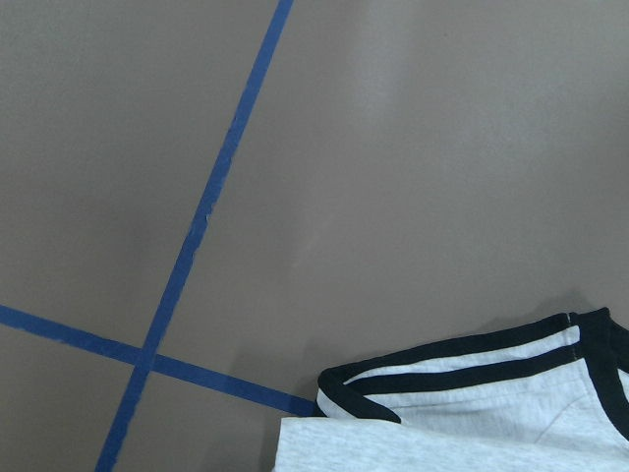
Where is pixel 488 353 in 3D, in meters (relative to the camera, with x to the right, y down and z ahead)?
(0.111, 0.073, 0.291)

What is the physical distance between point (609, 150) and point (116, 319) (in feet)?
1.19

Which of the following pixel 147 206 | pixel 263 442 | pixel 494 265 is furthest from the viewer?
pixel 494 265

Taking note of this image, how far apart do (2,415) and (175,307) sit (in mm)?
108

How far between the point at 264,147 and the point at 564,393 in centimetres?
25.2

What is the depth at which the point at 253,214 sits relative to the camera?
0.29 m

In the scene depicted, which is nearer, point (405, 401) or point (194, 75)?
point (405, 401)

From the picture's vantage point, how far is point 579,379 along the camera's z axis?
0.965 feet

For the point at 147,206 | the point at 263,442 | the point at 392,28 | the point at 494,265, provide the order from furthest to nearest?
the point at 392,28 → the point at 494,265 → the point at 147,206 → the point at 263,442

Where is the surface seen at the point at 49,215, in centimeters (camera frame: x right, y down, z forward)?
(-16.2, -1.4, 27.9)

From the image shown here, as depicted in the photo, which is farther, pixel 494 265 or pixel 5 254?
pixel 494 265

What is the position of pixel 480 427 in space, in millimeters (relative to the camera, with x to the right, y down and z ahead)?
(102, 116, 281)

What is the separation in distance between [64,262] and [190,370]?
10.0cm

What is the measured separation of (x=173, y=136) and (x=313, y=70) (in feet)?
0.35

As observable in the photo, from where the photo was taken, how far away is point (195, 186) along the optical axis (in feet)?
0.96

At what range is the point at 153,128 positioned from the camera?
11.78 inches

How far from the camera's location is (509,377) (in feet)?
0.95

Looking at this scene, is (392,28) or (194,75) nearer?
(194,75)

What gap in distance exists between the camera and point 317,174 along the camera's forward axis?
12.04 inches

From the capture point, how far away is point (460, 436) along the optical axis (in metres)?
0.27

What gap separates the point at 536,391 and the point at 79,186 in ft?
1.04

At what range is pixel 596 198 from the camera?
0.33 meters

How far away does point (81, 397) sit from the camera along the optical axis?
0.847ft
